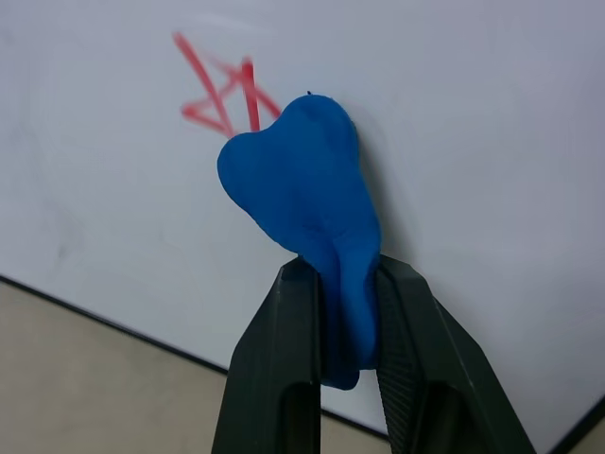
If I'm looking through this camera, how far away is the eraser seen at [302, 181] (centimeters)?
around 9.5 centimeters
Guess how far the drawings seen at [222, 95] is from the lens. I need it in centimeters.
around 11.2 centimeters
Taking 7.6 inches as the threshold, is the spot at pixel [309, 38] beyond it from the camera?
no
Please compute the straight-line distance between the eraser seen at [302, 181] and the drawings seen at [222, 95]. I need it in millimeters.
around 41 millimeters
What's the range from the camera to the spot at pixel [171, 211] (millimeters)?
around 132 millimeters
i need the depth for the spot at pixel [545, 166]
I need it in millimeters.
around 95 millimeters
